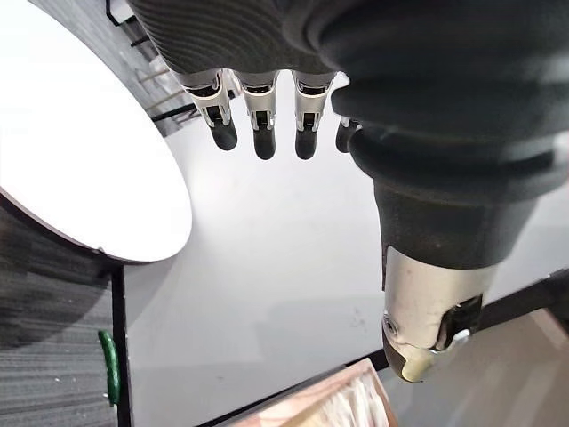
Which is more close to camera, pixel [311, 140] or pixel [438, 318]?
pixel [438, 318]

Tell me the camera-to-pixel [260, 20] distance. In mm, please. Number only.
66

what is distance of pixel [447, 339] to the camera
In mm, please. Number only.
100

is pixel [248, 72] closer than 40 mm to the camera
no

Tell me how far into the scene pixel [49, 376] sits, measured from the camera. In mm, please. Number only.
613

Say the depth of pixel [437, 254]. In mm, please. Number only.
78

